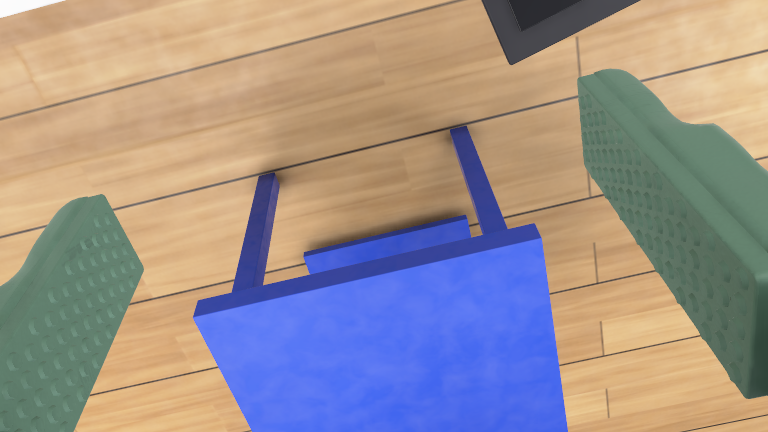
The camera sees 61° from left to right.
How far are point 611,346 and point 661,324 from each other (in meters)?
0.13

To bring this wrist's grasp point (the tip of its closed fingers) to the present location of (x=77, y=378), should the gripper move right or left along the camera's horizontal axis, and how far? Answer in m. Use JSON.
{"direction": "left", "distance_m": 0.047}

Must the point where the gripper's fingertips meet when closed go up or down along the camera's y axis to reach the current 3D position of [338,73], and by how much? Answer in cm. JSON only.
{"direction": "up", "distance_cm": 26.1}

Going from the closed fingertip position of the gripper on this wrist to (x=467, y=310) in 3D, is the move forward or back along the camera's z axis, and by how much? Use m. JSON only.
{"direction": "forward", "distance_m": 0.795}

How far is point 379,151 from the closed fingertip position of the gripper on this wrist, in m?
1.18

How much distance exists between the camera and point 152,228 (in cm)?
138.7

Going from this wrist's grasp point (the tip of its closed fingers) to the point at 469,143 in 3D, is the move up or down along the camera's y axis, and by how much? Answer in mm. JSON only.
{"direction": "up", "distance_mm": 129}

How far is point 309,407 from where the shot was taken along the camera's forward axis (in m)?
1.03

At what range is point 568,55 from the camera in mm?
1237

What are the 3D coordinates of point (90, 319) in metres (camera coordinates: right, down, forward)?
(-0.057, 0.020, 0.126)

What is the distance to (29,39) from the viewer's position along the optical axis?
3.831 ft

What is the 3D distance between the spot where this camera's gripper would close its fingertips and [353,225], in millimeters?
1266

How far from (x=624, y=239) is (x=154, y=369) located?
1.16 metres

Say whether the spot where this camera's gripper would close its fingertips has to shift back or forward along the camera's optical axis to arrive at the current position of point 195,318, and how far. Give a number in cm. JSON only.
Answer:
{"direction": "forward", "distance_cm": 77.6}

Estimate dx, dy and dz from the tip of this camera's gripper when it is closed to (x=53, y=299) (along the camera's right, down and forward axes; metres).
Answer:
(-0.051, 0.023, -0.029)

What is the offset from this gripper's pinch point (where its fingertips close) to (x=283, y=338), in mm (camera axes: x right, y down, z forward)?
(-138, 187, 804)

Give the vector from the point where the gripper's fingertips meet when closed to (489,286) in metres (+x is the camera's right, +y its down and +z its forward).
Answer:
(0.157, 0.108, 0.775)

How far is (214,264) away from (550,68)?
820 mm

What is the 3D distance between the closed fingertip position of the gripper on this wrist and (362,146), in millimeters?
1175

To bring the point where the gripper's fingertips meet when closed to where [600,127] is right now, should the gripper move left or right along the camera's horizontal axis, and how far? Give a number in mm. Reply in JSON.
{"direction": "right", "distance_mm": 51}
